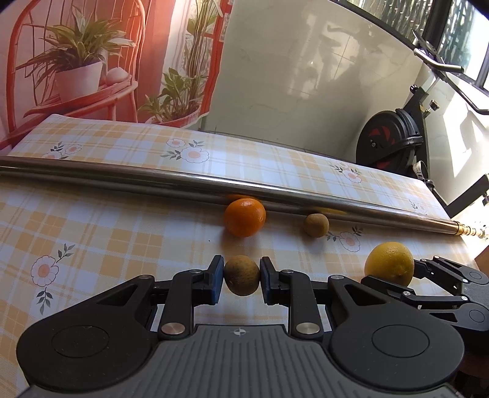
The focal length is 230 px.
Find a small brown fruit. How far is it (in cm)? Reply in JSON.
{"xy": [316, 224], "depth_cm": 22.7}
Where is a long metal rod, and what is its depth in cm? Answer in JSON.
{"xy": [112, 177], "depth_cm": 20.4}
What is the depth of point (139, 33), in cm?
45.9
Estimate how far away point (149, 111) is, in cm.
71.1
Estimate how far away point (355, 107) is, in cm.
122.1
